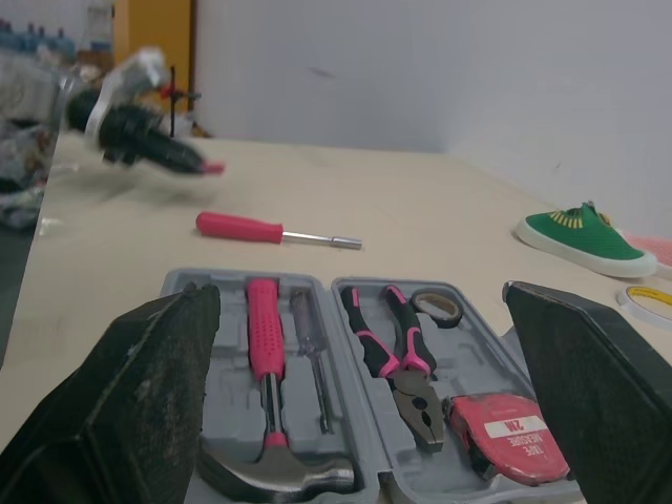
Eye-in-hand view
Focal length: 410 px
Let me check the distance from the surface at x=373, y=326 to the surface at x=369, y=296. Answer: 1.6in
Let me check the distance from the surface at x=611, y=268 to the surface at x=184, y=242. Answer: 20.2in
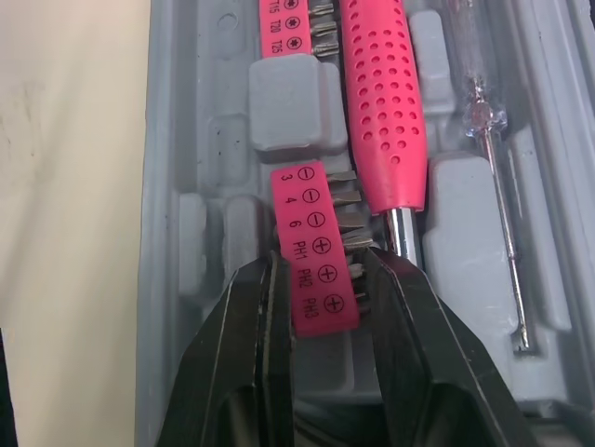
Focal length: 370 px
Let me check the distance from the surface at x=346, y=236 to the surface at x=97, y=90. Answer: 4.8in
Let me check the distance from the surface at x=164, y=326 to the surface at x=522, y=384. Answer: 3.7in
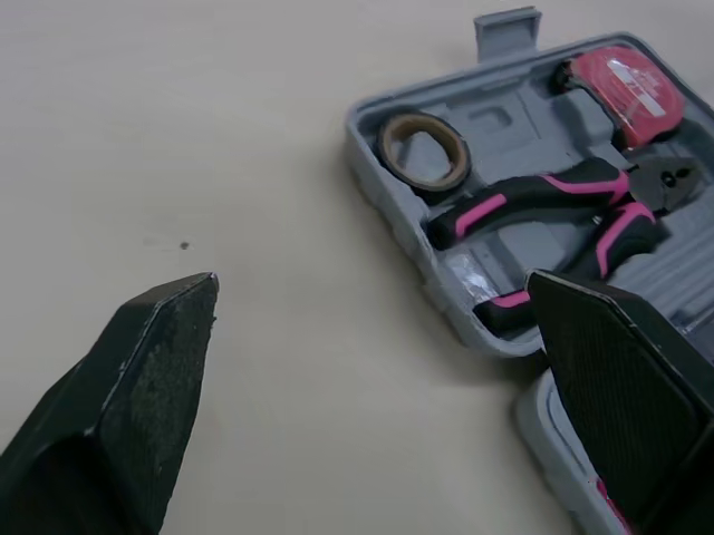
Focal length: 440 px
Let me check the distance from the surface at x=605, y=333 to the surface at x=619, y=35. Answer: 9.6in
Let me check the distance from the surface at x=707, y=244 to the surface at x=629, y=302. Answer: 6.5in
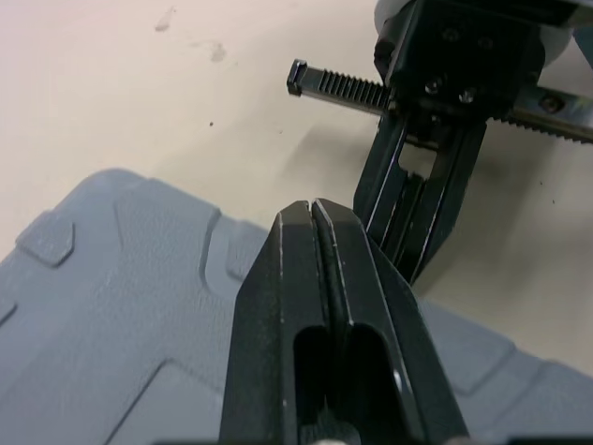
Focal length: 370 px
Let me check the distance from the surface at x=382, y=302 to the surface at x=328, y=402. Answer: 0.8in
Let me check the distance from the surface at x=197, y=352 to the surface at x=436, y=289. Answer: 3.5in
